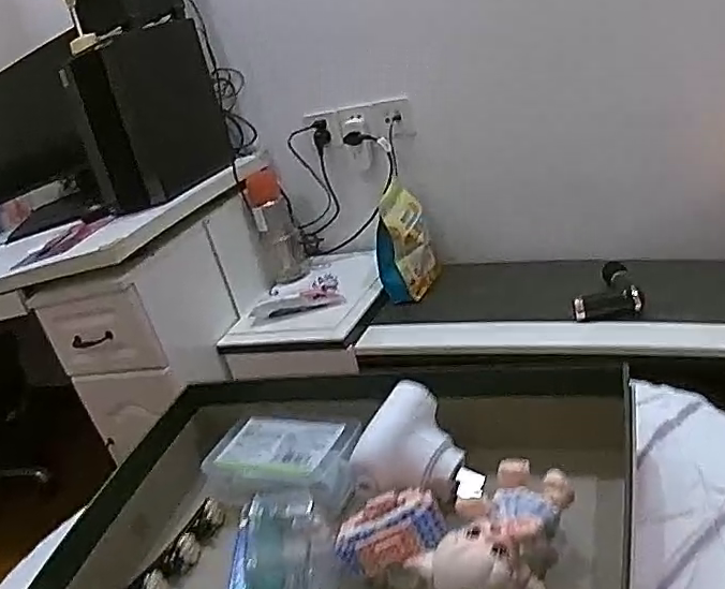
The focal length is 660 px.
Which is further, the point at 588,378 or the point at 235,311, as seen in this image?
the point at 235,311

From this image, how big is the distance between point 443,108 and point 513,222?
11.32 inches

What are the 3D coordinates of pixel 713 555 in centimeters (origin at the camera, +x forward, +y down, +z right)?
(26.0, 11.5, 16.5)

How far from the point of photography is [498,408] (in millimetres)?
361

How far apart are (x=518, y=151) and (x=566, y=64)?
21.4cm

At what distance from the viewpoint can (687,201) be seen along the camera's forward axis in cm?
123.3

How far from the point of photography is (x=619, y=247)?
1.33 m

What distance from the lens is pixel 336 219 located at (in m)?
1.55

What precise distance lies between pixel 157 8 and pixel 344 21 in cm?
39.8

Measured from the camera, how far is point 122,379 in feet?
4.17

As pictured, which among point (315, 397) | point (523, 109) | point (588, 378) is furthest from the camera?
point (523, 109)

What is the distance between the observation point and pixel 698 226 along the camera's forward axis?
124.5cm

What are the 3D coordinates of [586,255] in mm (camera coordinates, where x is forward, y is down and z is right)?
(1375, -96, 475)

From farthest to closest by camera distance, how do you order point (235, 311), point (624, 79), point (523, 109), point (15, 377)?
1. point (15, 377)
2. point (235, 311)
3. point (523, 109)
4. point (624, 79)

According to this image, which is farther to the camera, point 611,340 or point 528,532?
point 611,340

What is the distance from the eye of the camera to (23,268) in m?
1.25

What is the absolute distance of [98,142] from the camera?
4.182 feet

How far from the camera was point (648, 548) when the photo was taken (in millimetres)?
278

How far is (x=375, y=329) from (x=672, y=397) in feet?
3.01

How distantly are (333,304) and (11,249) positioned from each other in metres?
0.89

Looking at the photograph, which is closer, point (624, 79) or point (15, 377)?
point (624, 79)

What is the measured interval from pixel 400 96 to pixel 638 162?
0.51 meters

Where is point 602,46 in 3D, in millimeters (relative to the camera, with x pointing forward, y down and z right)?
(1180, -508, 447)
